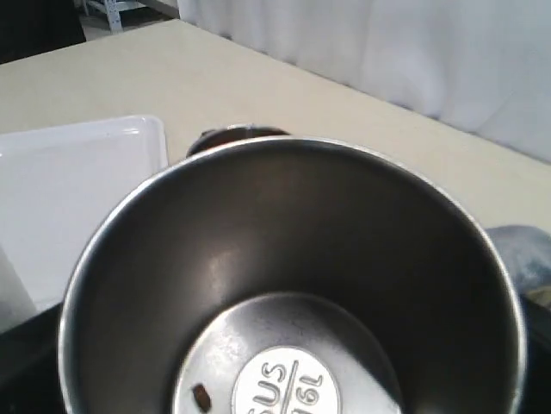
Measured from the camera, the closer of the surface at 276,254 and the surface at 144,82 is the surface at 276,254.
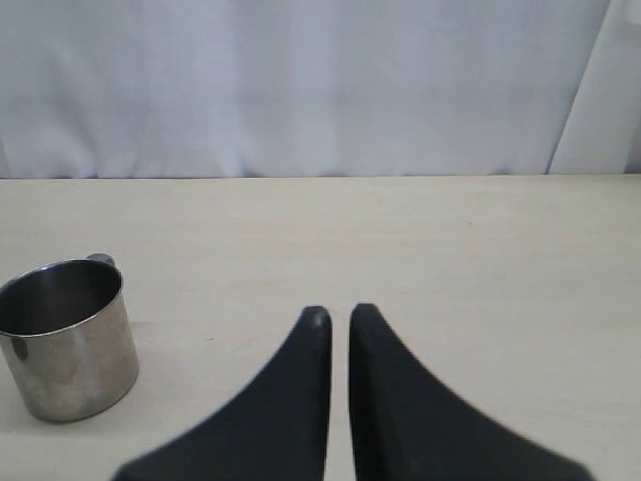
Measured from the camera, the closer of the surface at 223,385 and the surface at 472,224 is the surface at 223,385.
